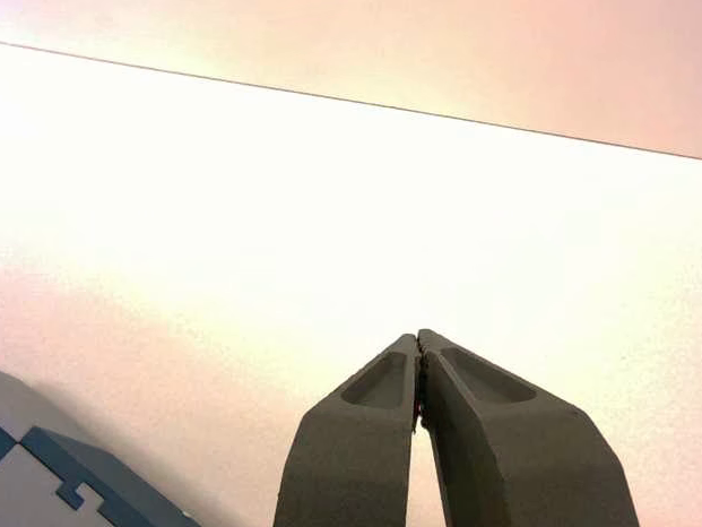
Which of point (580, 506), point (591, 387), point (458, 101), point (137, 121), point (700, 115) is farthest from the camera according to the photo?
point (137, 121)

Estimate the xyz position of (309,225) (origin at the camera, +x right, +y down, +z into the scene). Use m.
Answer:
(-0.036, -0.034, 0.432)

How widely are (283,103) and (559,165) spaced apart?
11.56 inches

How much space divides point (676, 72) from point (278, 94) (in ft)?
1.253

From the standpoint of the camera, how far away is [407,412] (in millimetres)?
86

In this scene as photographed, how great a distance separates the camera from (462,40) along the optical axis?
1.311 ft

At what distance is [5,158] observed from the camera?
533 millimetres

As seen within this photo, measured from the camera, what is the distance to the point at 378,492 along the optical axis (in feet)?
0.228

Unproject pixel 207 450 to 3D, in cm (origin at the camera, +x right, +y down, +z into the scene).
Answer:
(-9.7, 12.9, 33.8)

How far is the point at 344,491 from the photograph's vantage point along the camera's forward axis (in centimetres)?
7.0

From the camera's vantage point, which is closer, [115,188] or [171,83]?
[115,188]

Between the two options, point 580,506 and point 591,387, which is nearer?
point 580,506

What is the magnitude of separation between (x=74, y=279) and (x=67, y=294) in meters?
0.015

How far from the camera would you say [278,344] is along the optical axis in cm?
37.4

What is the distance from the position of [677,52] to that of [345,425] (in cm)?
40.0

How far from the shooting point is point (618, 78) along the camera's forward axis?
372 mm

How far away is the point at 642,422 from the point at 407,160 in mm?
292

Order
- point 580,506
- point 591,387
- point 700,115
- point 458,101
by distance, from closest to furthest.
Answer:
1. point 580,506
2. point 591,387
3. point 700,115
4. point 458,101

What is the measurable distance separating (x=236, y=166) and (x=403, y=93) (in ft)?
0.588

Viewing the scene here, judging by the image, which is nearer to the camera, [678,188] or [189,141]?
[678,188]

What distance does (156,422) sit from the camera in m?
0.354

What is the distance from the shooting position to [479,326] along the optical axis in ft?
1.173

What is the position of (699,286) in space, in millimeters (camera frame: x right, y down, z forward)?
(268, 18, 347)
